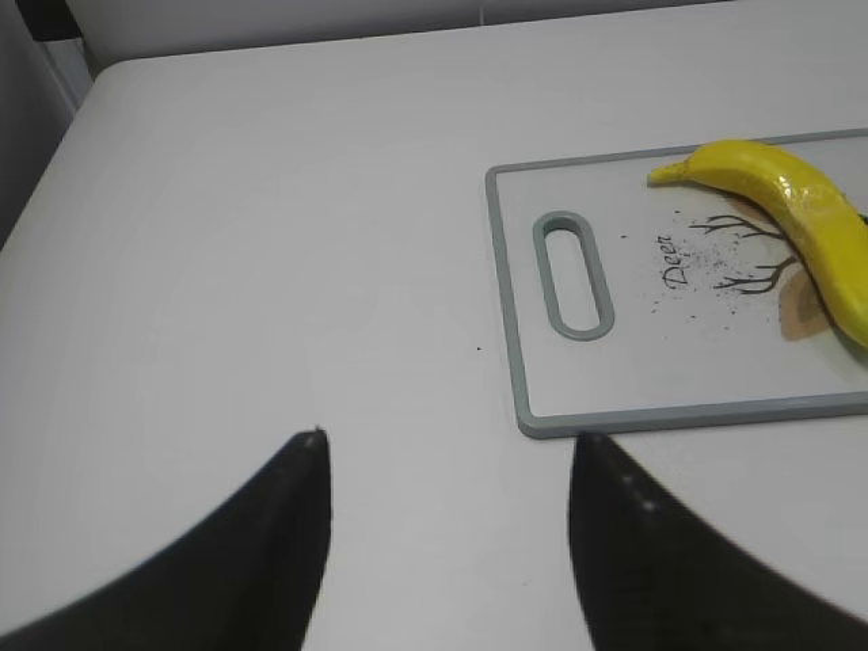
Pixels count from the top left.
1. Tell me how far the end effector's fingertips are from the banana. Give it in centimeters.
38.0 centimetres
